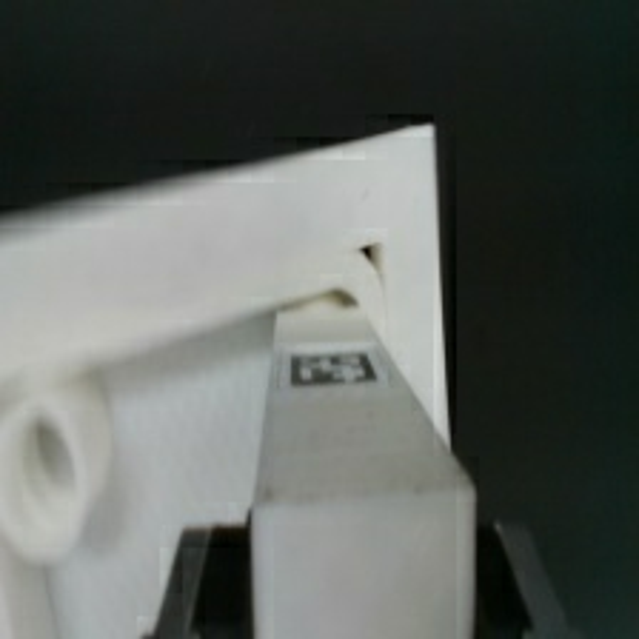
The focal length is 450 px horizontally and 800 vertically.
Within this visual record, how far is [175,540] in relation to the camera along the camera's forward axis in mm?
195

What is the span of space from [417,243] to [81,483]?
12.9 cm

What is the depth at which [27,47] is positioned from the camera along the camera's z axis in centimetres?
16.9

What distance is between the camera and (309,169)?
15.8cm

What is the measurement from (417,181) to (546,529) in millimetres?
120

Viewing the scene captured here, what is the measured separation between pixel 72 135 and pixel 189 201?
57 mm

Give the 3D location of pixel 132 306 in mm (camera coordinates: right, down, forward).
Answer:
(-67, -2, 157)

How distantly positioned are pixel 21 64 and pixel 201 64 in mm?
67

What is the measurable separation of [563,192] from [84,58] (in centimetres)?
19.7

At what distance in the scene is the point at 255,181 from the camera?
0.156 m

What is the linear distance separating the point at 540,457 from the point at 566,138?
81 mm

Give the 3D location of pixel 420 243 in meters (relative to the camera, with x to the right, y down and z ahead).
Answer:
(0.035, -0.015, 0.164)

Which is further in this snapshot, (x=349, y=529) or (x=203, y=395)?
(x=203, y=395)

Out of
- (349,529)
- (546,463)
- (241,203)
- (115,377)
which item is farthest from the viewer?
(546,463)

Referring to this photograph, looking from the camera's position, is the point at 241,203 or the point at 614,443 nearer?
the point at 241,203

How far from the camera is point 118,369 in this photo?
183 millimetres

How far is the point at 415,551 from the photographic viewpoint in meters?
0.066

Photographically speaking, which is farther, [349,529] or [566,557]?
[566,557]

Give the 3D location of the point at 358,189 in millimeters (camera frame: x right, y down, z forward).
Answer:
(12, -25, 160)

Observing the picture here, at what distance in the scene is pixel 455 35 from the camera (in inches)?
7.21

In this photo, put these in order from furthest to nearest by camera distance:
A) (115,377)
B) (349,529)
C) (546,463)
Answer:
(546,463) → (115,377) → (349,529)

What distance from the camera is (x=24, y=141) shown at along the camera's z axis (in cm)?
17.3

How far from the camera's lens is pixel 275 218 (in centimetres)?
15.8
